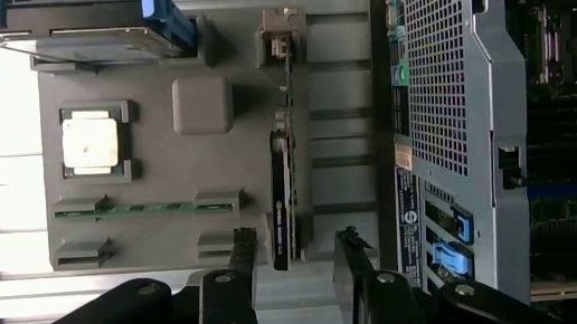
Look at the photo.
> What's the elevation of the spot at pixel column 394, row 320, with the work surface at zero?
Around 11.1 in.
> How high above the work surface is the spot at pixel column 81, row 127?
Around 0.9 in.
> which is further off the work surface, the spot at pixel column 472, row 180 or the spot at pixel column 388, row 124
The spot at pixel column 472, row 180.
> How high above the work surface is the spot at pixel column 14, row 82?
Around 0.0 in.
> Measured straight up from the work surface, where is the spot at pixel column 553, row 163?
Around 0.8 in.
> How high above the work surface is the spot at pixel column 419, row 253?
Around 0.6 in.
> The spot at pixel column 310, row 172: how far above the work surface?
Around 0.0 in.
